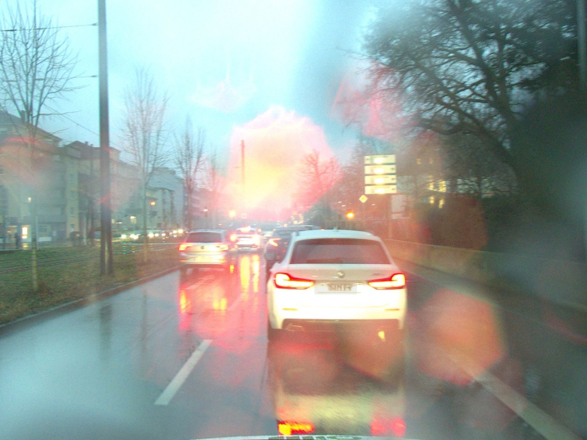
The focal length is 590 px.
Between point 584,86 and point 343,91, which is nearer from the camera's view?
point 584,86

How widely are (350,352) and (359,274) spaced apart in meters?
0.88

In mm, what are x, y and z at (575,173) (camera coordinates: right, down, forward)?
(6067, -952, 12832)

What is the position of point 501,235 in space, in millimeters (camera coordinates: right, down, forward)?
(6047, 425, 17315)

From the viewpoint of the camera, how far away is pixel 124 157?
77.0 ft

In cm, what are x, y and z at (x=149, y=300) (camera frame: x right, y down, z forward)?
(-282, 151, 1161)

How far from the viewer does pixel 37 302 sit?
11601 millimetres

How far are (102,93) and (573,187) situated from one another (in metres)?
13.2

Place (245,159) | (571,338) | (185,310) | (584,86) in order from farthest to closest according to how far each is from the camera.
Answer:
(245,159) > (185,310) > (584,86) > (571,338)

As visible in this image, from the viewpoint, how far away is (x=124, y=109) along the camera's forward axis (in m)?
23.0

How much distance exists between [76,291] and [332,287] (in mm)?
8259

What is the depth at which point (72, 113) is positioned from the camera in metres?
13.1

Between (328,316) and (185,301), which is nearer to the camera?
(328,316)

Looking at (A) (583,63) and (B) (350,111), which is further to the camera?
(B) (350,111)

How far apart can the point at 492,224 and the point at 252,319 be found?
12.3 metres

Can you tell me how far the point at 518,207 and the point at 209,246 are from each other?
9.56 metres

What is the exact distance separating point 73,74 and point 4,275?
8.83 m

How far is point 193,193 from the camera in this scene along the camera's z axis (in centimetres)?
3329

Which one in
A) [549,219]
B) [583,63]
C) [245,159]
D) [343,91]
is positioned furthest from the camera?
[245,159]

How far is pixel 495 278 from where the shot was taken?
14354 millimetres

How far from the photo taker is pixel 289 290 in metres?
7.20

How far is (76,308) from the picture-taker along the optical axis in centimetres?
1112

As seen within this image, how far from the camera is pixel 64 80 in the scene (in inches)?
512
